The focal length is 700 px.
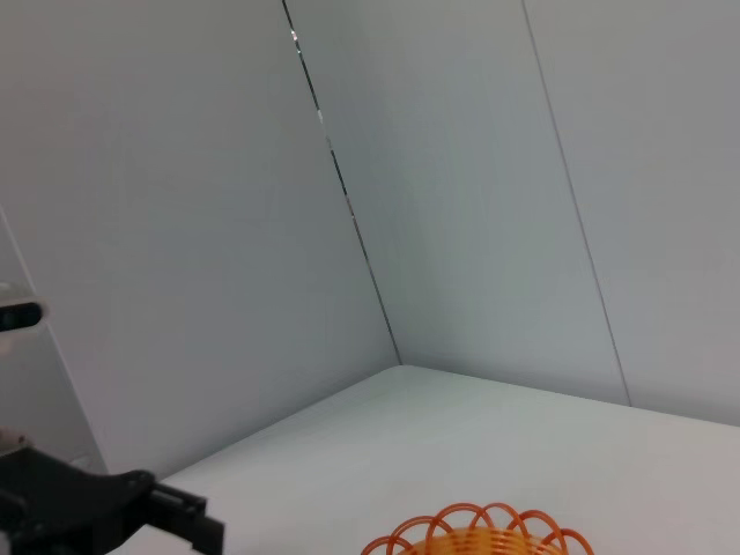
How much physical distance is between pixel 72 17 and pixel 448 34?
1.391ft

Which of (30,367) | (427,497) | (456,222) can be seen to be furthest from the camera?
(30,367)

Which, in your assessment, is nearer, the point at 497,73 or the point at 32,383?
the point at 497,73

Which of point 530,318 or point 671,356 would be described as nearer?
point 671,356

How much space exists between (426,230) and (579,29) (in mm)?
319

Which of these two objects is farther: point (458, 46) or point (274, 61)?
point (274, 61)

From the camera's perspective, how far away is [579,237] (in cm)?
60.5

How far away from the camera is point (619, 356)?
61.9 centimetres

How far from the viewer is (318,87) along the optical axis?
900 millimetres

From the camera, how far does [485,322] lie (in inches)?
30.38

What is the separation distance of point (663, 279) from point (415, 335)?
0.41 metres

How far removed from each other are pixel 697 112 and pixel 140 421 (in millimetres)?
663

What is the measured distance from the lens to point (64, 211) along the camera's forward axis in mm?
776

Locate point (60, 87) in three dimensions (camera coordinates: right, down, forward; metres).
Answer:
(-0.346, -0.210, 0.772)

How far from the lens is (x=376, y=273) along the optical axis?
943mm

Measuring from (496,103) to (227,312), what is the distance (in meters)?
0.42

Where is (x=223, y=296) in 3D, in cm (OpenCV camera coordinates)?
(-18.9, 2.1, 86.1)

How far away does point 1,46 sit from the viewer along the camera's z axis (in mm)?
746

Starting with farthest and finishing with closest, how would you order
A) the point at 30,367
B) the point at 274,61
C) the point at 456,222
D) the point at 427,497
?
the point at 30,367, the point at 274,61, the point at 456,222, the point at 427,497

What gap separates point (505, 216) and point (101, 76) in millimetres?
478

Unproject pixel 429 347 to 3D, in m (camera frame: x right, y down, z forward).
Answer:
(0.066, 0.087, 0.895)

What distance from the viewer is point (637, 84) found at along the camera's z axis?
50.5 centimetres

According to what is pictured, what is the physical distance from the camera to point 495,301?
742 millimetres
